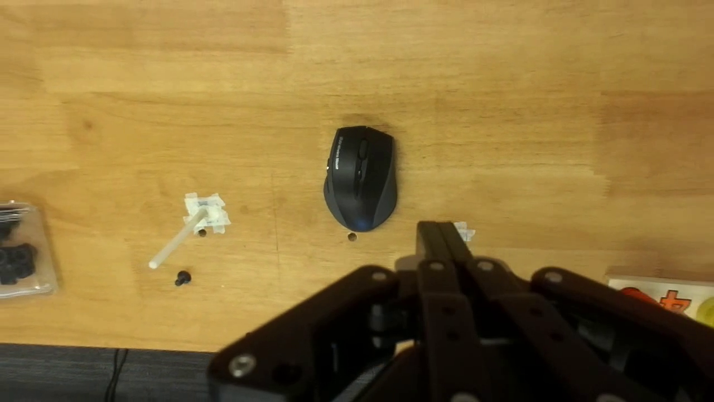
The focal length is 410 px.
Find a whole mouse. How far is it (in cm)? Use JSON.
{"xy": [360, 178], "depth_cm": 37.0}
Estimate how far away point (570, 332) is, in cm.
9.0
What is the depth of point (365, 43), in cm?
36.8
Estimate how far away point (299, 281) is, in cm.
44.8
